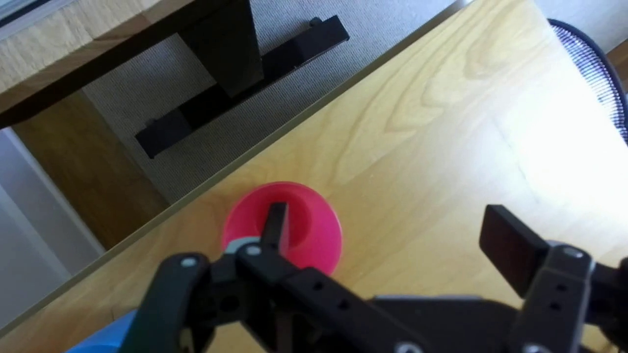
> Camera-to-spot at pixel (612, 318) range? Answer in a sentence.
The spot at pixel (612, 318) lies at roughly 4.4 inches from the camera.
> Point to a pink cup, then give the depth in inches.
(314, 239), 8.6 inches
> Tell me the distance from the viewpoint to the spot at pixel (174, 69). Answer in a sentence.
The camera is separated from the spot at pixel (174, 69) by 44.5 inches.
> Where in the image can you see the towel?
This photo doesn't show any towel.
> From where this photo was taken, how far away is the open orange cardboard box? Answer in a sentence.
I can't answer that: there isn't an open orange cardboard box in the photo.
